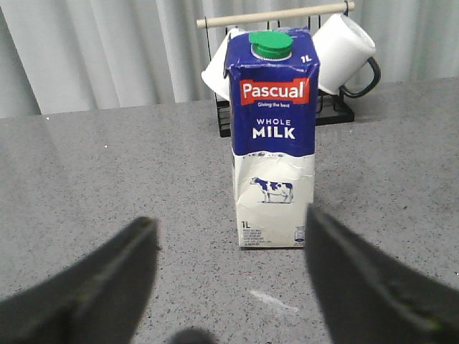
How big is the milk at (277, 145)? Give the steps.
Real span ≈ 20.2 cm
Endpoints: (270, 34), (284, 247)
Apparent span = √((284 - 270)² + (247 - 34)²) = 213 px
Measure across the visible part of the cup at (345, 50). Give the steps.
Real span ≈ 11.9 cm
Endpoints: (341, 14), (351, 97)
Apparent span = √((351 - 341)² + (97 - 14)²) = 84 px
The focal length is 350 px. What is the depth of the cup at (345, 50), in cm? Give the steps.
Distance from the camera = focal length · real span / apparent span = 350 · 11.9 / 84 = 49.6 cm
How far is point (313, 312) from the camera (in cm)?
29.7
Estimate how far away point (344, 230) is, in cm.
9.9
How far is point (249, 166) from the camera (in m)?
0.310
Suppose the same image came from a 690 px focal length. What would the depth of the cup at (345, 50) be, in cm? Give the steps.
Distance from the camera = focal length · real span / apparent span = 690 · 11.9 / 84 = 97.8 cm
